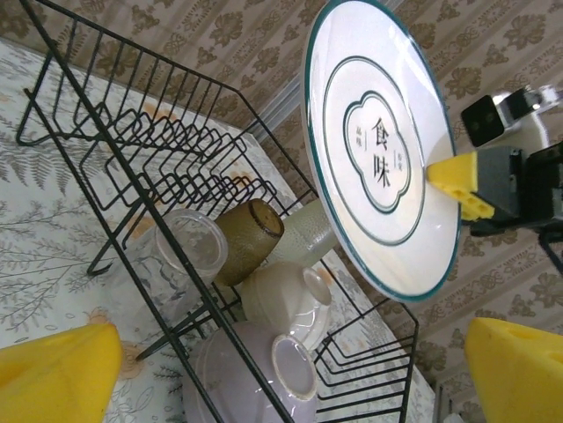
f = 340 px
Operator: Now find how far the white plate at 378,150 is from the amber cup at 246,238.
Robot: 158 mm
Operator: Now find how far the lilac bowl at 237,370 is from the surface at 515,306.
Robot: 653 mm
Operator: Now find how far the pale green tumbler at 307,233 is from the cream bowl at 281,295.
Robot: 116 mm
Operator: Now find how far the surface at 211,382 is from the surface at 245,256.
Robot: 131 mm
Operator: Now find how far the surface at 440,224 is from the surface at 199,154.
Robot: 396 mm
Operator: Now find how far the surface at 301,134 is from the surface at 310,262.
Robot: 495 mm
Operator: Quick sanity check: the amber cup at 246,238 more than 200 mm out from the camera? Write 1 for yes and 0 for no.
Robot: 1
Operator: What's the depth to the lilac bowl at 237,370?
Robot: 241 mm
